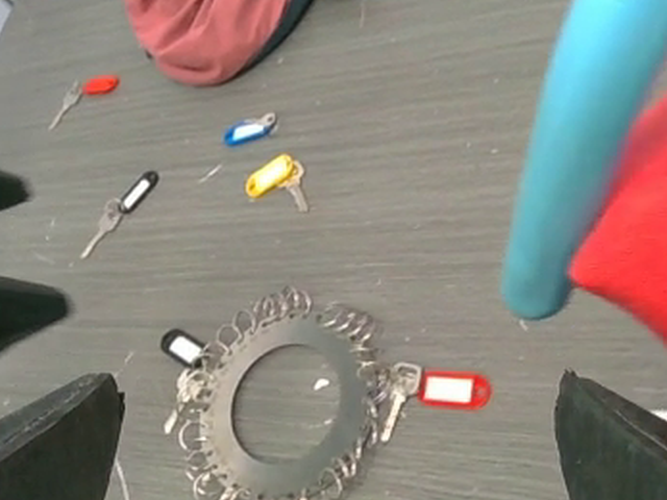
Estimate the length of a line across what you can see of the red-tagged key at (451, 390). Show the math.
Actual size ≈ 4.5 cm
Edges: (419, 390), (491, 390)
Apparent size = 491 − 419 = 72 px
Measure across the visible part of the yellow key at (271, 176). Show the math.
Actual size ≈ 4.7 cm
Edges: (247, 193), (293, 162)
Apparent size = √((293 − 247)² + (193 − 162)²) = 55 px
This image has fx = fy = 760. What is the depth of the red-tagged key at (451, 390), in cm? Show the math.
Distance from the camera = focal length × actual size / apparent size = 760 × 4.5 / 72 = 47.5 cm
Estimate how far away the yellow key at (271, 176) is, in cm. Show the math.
Distance from the camera = focal length × actual size / apparent size = 760 × 4.7 / 55 = 64.9 cm
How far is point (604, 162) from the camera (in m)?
0.085
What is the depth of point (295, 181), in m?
0.609
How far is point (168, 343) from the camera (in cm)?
59.6
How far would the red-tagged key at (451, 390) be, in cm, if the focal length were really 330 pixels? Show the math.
Distance from the camera = focal length × actual size / apparent size = 330 × 4.5 / 72 = 20.6 cm
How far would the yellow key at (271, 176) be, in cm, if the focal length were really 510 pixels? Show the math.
Distance from the camera = focal length × actual size / apparent size = 510 × 4.7 / 55 = 43.6 cm
